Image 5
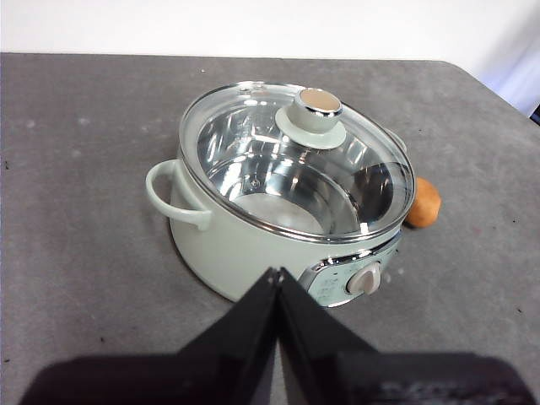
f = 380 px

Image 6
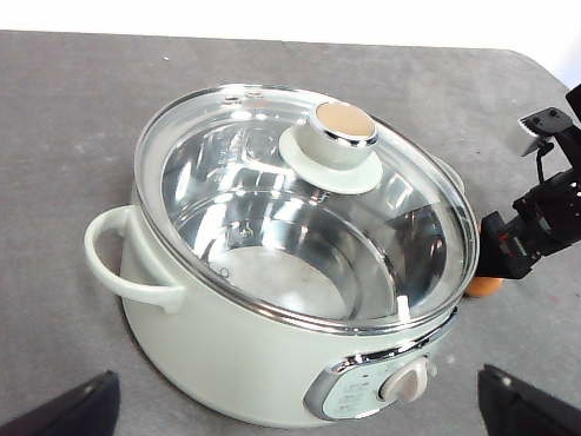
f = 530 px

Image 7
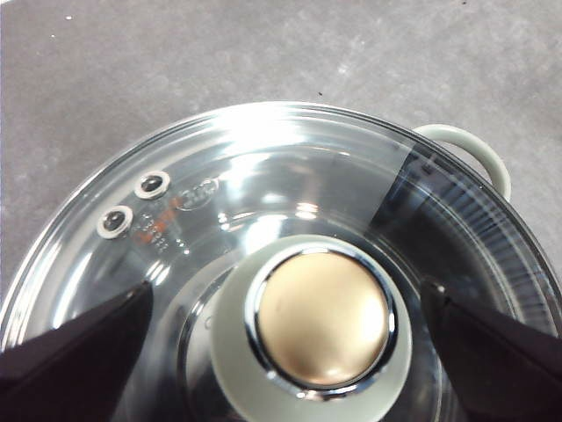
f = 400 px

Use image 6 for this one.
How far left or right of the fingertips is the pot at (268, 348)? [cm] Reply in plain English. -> Maybe 1.8 centimetres to the left.
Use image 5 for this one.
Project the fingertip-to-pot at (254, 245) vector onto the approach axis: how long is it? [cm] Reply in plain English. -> That'd be 16.6 centimetres.
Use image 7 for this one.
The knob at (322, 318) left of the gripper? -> no
